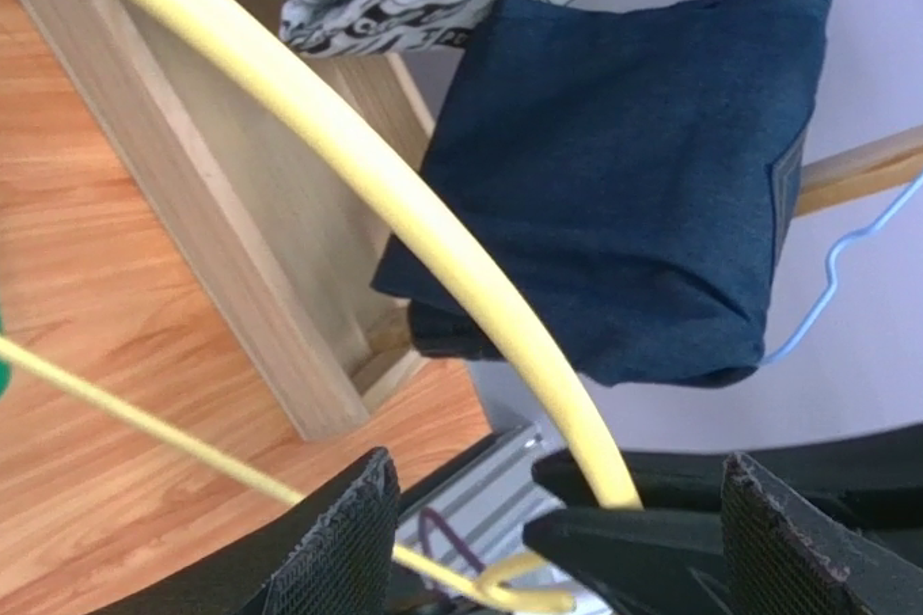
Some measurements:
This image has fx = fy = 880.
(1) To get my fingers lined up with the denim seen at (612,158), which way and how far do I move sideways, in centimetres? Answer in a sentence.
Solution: Seen from the wrist camera, the denim seen at (612,158) is offset from the fingertips by 2.5 cm right.
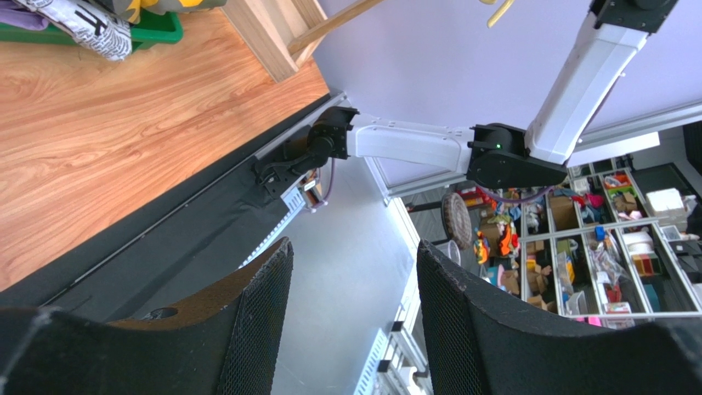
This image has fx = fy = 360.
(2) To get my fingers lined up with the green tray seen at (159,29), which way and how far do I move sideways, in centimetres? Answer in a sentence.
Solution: Seen from the wrist camera, the green tray seen at (159,29) is offset from the fingertips by 24.8 cm left.
